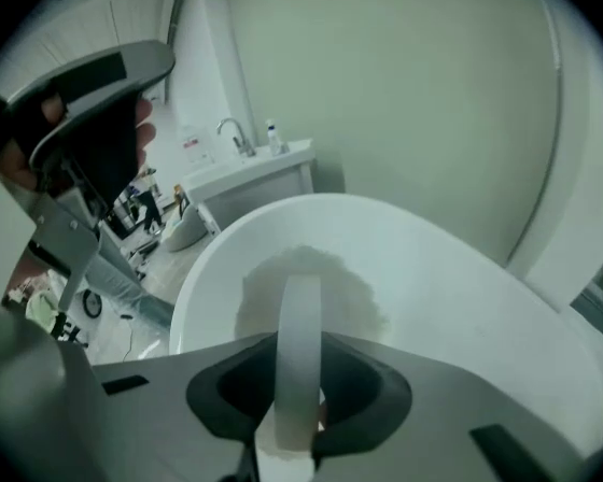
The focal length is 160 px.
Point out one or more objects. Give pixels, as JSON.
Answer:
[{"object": "tub", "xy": [471, 297]}]

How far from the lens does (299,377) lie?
0.085 meters

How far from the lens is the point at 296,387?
0.081 metres

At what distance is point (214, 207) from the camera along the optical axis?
49.0 centimetres

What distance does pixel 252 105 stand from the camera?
102.8cm

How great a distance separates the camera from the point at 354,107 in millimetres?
585

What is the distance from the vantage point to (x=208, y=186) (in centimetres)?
43.2
